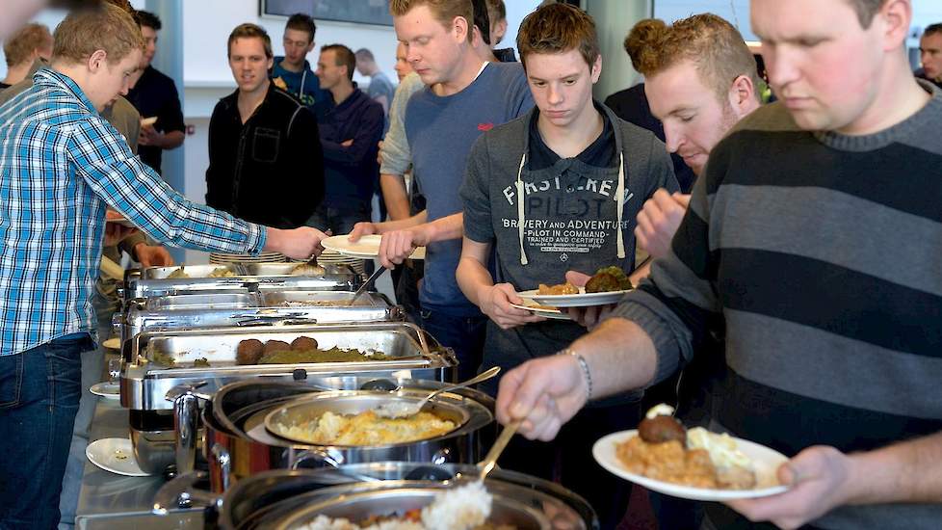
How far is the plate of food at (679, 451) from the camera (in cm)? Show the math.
Edges: (620, 431), (776, 494)
Physical size ≈ 16.8 cm
Apparent size = √((776 - 620)² + (494 - 431)²) = 168 px
Focal length ≈ 1080 px
Distance = focal length × physical size / apparent size = 1080 × 16.8 / 168 = 108.0 cm
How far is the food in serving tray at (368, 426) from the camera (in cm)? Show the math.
Edges: (278, 430), (457, 426)
Physical size ≈ 24.0 cm
Apparent size = √((457 - 278)² + (430 - 426)²) = 179 px
Distance = focal length × physical size / apparent size = 1080 × 24.0 / 179 = 144.8 cm
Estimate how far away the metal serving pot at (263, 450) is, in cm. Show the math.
Edges: (203, 441), (491, 406)
Physical size ≈ 37.3 cm
Apparent size = √((491 - 203)² + (441 - 406)²) = 290 px
Distance = focal length × physical size / apparent size = 1080 × 37.3 / 290 = 138.9 cm
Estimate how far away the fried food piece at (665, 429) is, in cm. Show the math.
Edges: (637, 430), (686, 431)
Physical size ≈ 5.0 cm
Apparent size = √((686 - 637)² + (431 - 430)²) = 49 px
Distance = focal length × physical size / apparent size = 1080 × 5.0 / 49 = 110.2 cm
